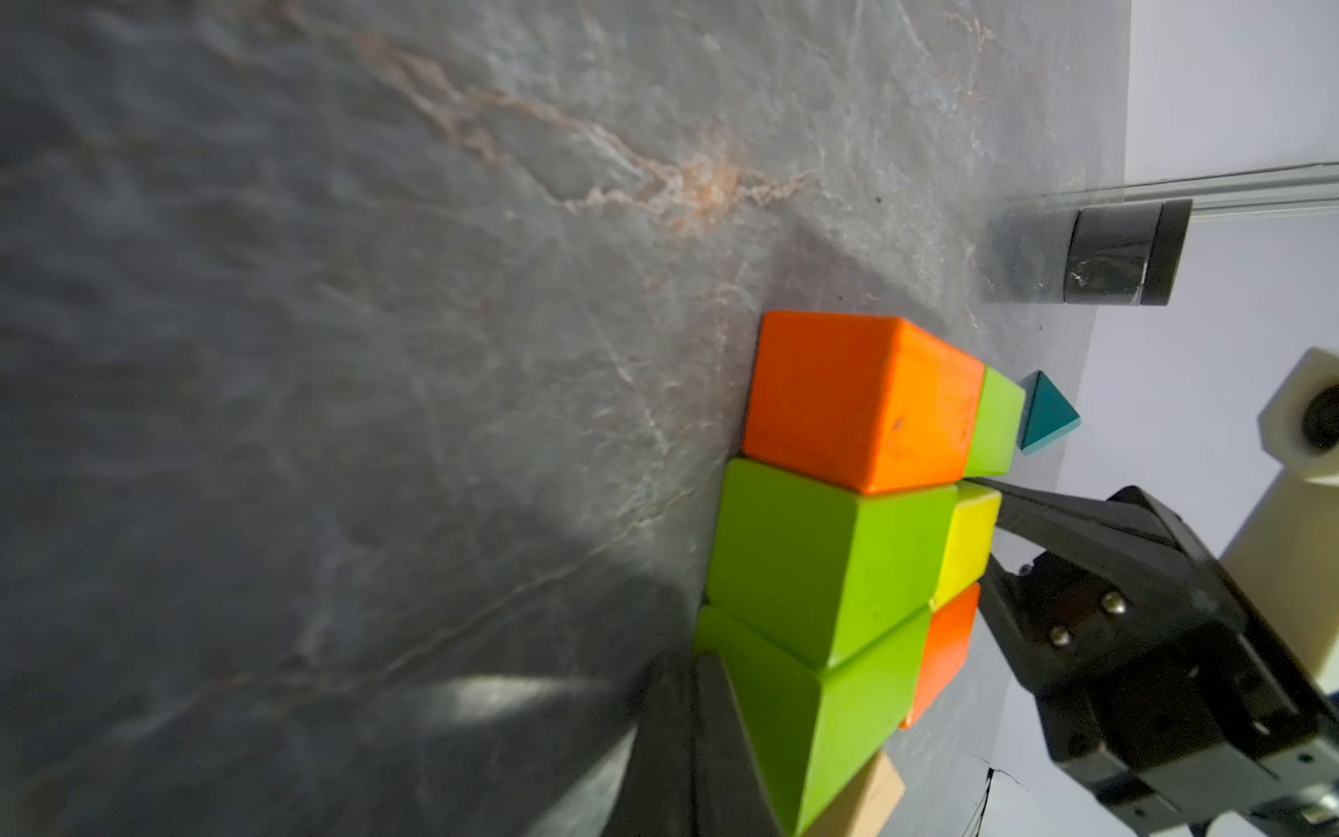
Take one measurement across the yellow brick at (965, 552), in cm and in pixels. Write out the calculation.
True span ≈ 3.2 cm
Endpoints: (955, 596), (982, 486)
Span in pixels = √((982 − 955)² + (596 − 486)²) = 113 px
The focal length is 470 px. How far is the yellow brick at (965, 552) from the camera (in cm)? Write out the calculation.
Depth = focal length × true span / span in pixels = 470 × 3.2 / 113 = 13.3 cm
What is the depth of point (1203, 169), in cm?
54.2
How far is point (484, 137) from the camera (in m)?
0.06
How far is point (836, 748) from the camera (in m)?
0.09
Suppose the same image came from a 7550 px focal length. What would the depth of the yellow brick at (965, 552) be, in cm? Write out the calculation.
Depth = focal length × true span / span in pixels = 7550 × 3.2 / 113 = 213.8 cm
